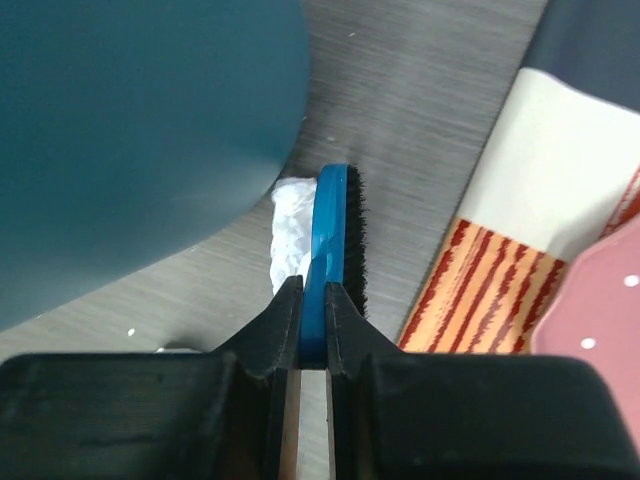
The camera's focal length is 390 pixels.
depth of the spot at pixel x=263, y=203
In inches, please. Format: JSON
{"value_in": 10.4}

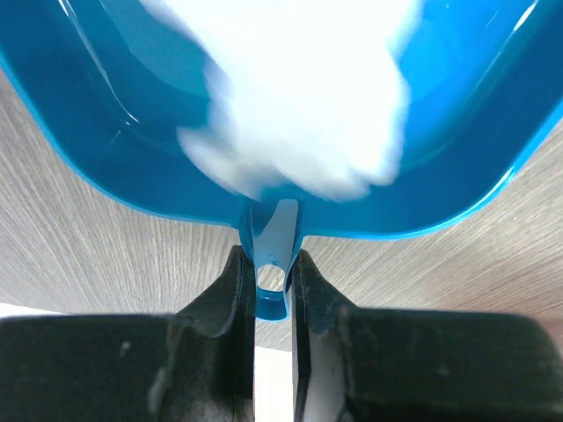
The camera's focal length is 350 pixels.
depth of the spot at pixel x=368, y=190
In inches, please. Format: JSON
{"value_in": 4.2}

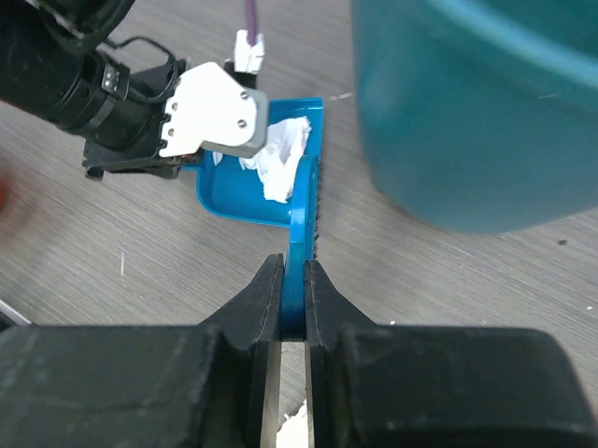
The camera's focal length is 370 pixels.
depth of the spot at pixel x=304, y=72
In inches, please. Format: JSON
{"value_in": 15.9}

